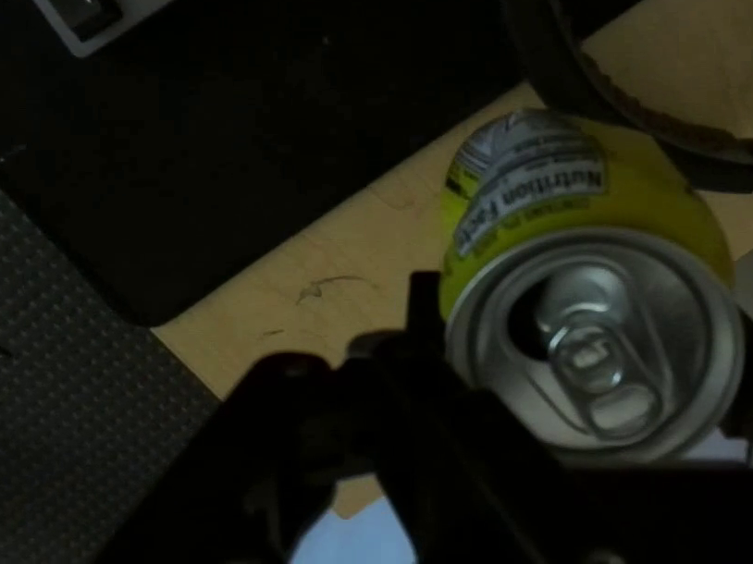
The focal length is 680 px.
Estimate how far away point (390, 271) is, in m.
0.32
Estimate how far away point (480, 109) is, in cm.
29.1
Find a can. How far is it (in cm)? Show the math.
Pixel: (594, 329)
Edges: (440, 287), (728, 287)
Size in the image = 728 - 440 = 288 px
Real size: about 5.7 cm
Distance = focal length * real size / size in the image = 680 * 5.7 / 288 = 13.5 cm
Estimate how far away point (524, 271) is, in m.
0.13
